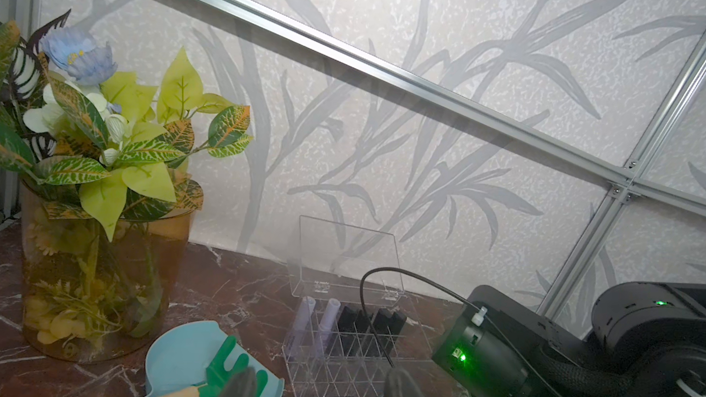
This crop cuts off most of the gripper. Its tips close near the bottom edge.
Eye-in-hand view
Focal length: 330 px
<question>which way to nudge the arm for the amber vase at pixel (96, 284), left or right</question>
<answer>left</answer>
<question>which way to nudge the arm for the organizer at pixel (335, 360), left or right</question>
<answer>right</answer>
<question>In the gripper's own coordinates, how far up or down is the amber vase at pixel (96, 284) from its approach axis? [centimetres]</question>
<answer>down 13.4 centimetres</answer>
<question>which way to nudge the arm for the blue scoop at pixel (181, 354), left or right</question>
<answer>left</answer>
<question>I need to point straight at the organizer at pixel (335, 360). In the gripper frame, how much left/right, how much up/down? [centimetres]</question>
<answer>right 2.3 centimetres, down 29.7 centimetres</answer>
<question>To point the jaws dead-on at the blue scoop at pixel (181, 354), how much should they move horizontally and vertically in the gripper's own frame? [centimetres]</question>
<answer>left 16.1 centimetres, down 23.7 centimetres</answer>
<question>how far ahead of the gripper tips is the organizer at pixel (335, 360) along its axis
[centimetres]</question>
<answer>24.7 centimetres</answer>
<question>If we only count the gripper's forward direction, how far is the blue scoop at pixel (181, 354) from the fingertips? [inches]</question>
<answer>8.1 inches</answer>
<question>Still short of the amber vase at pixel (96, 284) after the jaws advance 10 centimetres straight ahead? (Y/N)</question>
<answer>Y</answer>
